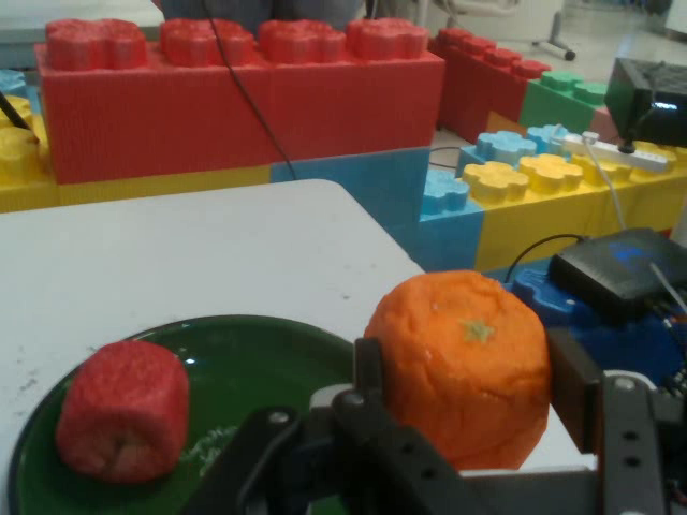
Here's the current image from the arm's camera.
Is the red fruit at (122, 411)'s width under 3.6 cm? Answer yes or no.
no
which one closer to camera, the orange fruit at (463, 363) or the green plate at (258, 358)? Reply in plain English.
The orange fruit.
